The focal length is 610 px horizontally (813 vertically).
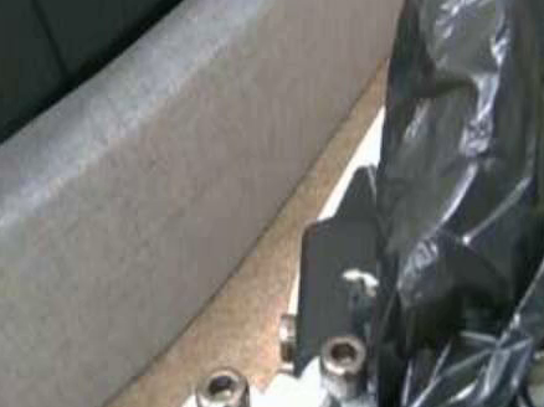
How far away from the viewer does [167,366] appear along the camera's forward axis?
484 millimetres

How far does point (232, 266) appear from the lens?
51.2cm

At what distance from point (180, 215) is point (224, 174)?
0.137 ft

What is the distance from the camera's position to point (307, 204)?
0.55m

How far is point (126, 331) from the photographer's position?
1.478ft

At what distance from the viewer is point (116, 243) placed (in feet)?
1.33

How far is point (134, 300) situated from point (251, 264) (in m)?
0.11

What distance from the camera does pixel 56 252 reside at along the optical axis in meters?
0.38

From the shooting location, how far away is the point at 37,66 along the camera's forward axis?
1.181 ft

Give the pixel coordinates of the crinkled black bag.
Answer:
[478, 114]

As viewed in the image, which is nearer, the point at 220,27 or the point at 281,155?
the point at 220,27

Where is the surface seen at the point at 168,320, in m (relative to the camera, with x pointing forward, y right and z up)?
(0.477, -0.079, -0.069)

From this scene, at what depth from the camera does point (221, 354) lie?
480 mm

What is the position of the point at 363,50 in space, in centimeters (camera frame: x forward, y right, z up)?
(57.2, 8.8, 10.9)

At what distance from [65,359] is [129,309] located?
0.161 ft

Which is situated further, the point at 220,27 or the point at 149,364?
the point at 149,364

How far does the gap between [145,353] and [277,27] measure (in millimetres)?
212
